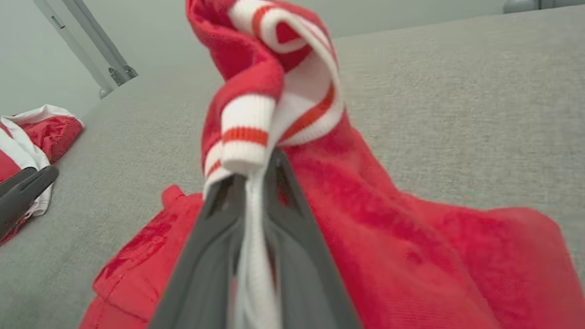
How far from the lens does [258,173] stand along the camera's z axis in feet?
0.285

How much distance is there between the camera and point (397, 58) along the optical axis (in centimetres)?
35.0

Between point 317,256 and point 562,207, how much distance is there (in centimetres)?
18.1

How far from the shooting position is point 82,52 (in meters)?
0.917

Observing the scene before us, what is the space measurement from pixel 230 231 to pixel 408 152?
0.669 ft

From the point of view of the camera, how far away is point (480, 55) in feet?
1.021

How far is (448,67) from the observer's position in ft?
1.025

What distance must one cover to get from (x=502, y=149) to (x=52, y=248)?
0.371 m

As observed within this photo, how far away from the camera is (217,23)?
101 mm

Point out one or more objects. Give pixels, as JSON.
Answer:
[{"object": "garment", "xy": [425, 269]}]

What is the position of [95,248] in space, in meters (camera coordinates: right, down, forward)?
(-0.167, 0.072, 0.313)

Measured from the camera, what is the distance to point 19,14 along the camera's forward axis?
0.775 m

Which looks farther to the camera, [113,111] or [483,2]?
[483,2]

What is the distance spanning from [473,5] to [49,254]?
67.5cm

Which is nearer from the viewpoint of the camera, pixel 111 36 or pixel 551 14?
pixel 551 14

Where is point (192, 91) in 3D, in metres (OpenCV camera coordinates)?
(-0.123, -0.090, 0.457)

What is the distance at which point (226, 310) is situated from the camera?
0.212ft
